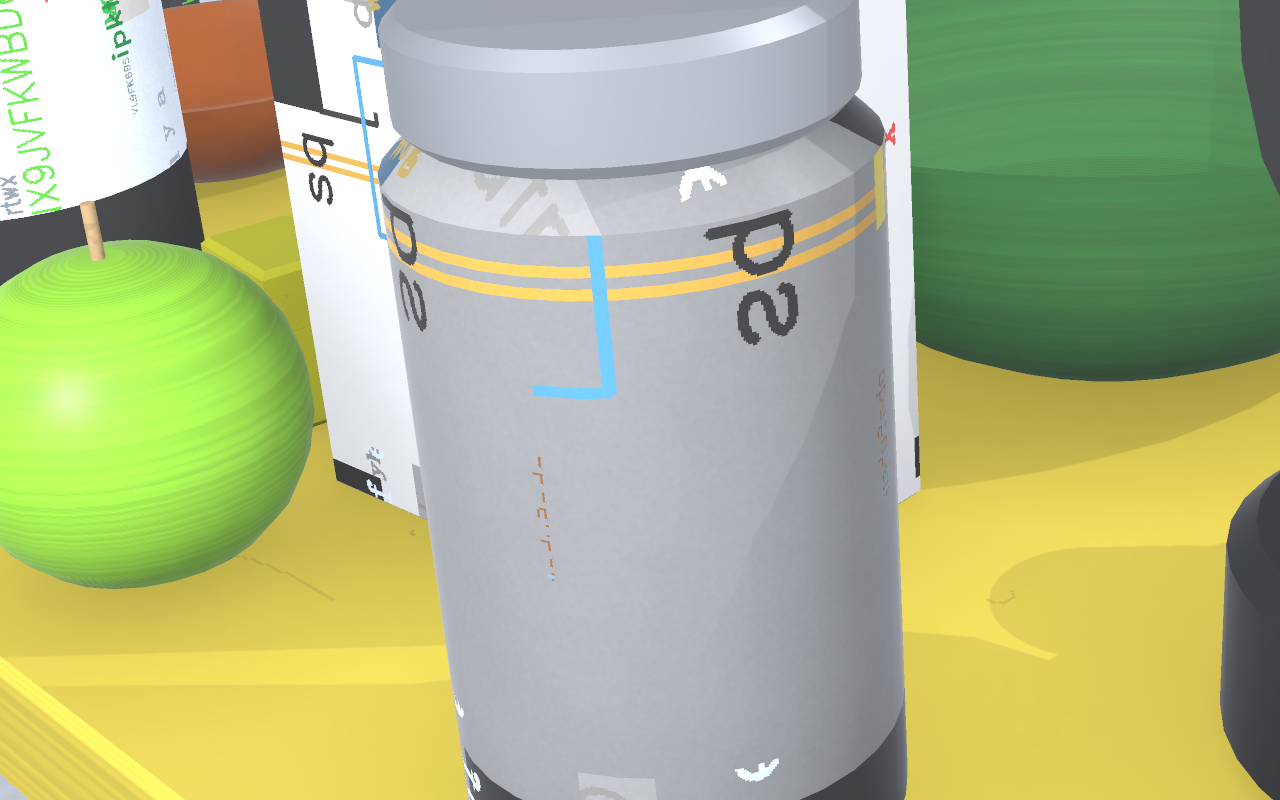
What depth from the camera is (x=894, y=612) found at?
27.6 cm

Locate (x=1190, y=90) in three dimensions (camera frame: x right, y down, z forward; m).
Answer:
(0.132, -0.074, 0.498)

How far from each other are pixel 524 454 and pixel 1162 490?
170 millimetres

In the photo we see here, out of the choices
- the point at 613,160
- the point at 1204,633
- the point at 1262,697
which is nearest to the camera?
the point at 613,160

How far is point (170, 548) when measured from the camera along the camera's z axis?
0.353 meters

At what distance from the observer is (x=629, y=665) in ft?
0.835

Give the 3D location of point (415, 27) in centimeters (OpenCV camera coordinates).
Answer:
(-2.6, -4.3, 24.1)

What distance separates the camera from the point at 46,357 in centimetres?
34.3

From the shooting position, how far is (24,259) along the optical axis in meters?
0.450

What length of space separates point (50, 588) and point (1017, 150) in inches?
9.94

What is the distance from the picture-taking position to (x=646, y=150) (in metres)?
0.229

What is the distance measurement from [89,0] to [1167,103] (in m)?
0.251

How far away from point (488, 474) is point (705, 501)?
0.027 metres

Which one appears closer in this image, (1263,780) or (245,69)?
(1263,780)

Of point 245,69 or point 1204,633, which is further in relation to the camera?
point 245,69

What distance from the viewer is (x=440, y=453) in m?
0.258

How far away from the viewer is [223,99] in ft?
2.104
